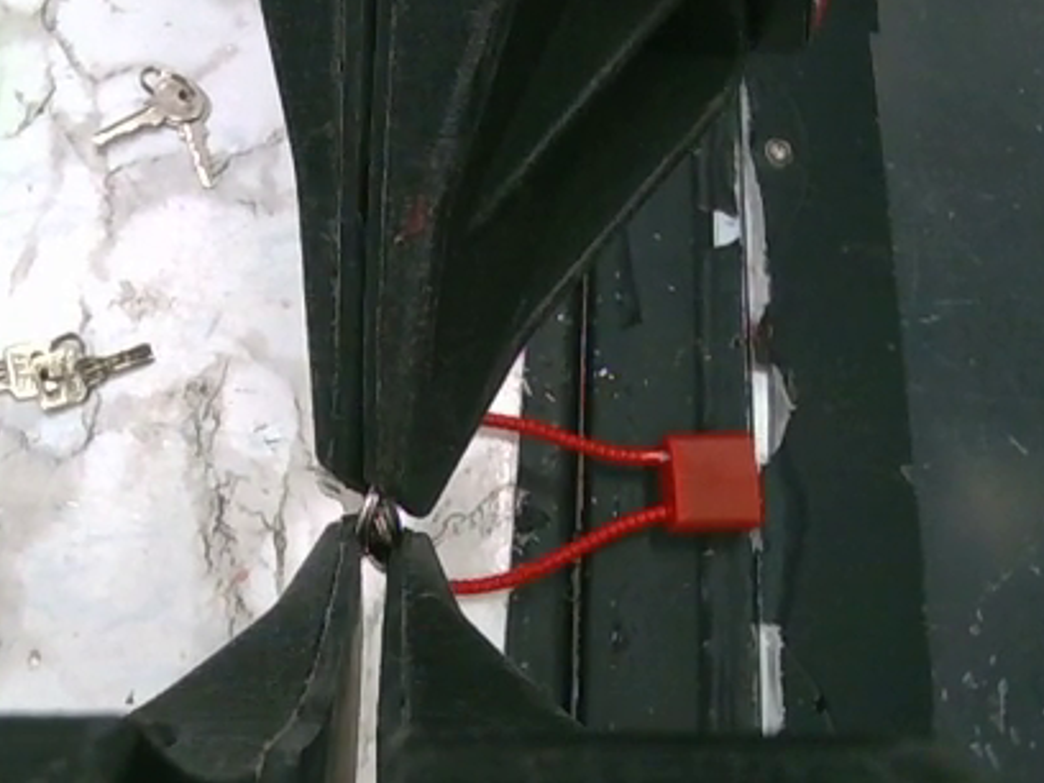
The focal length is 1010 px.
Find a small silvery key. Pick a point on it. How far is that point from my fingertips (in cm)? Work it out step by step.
Where the fingertips would meet: pixel (381, 558), depth ≈ 14.9 cm
Small silvery key: pixel (55, 374), depth ≈ 34.1 cm
Forward = object depth − fingertip depth = 34.1 − 14.9 = 19.2 cm
Right of the fingertips ≈ -11.9 cm
Down from the fingertips ≈ -3.8 cm
Straight-line distance = √(forward² + right² + down²) = √(19.2² + (-11.9)² + (-3.8)²) = 22.9 cm
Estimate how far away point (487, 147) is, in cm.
11.6
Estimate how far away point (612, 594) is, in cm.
34.7
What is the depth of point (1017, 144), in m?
0.428
